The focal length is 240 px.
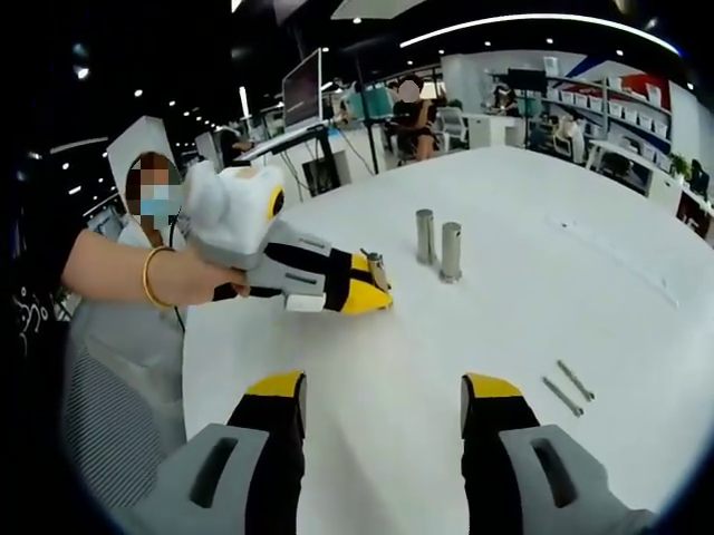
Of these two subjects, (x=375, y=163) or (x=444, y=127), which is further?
(x=444, y=127)

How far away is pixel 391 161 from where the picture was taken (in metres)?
2.327

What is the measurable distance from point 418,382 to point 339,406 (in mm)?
65

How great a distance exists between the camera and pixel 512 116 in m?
2.873

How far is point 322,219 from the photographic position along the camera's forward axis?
440mm

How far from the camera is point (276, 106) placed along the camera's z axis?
11.839ft

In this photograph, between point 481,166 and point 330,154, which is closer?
point 481,166

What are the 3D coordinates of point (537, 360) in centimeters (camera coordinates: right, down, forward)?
(14.0, 7.5, 15.5)

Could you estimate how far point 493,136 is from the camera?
256.0cm

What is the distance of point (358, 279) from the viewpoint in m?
0.220

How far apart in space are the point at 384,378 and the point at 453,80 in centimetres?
577.4

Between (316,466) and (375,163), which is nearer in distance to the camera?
(316,466)

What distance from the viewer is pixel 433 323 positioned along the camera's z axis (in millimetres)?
212

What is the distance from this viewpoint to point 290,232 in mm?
215

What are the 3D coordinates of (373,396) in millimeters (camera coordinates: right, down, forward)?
(1, 97, 167)

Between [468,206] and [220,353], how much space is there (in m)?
0.434

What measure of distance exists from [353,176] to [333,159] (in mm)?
1368
